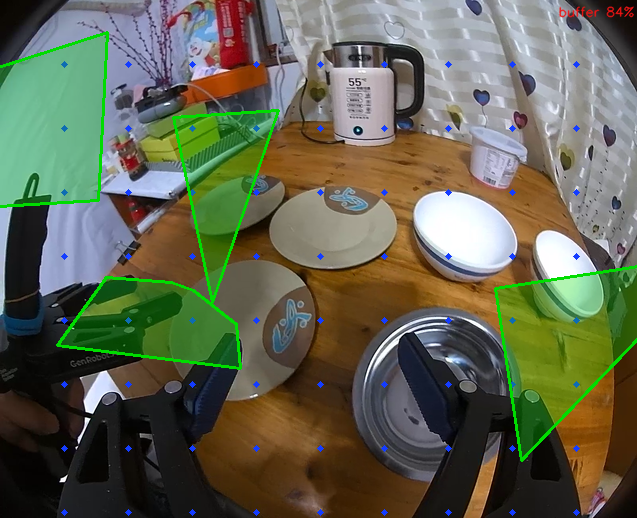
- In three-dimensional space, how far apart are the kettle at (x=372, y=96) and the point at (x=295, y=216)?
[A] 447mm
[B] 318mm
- B
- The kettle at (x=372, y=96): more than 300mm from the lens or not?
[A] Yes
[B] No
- A
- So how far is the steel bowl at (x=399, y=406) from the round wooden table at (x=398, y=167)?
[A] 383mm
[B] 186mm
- A
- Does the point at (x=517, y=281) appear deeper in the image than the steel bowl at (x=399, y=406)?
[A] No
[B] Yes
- B
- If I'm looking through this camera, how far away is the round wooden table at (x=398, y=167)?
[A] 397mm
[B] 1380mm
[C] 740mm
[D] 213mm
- A
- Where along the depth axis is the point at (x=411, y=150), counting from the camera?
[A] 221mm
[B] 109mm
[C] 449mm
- C
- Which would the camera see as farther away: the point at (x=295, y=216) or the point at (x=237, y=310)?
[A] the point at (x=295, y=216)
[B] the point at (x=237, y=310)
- A
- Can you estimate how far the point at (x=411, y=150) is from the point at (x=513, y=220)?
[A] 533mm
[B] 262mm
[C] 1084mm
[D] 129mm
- B
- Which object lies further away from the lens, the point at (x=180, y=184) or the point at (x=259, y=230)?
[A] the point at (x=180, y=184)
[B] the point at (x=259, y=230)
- A
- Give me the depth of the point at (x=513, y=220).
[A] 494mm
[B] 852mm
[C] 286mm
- C
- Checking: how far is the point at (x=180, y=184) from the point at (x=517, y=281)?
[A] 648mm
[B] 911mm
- A
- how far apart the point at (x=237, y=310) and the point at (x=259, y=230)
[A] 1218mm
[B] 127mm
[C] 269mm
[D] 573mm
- B
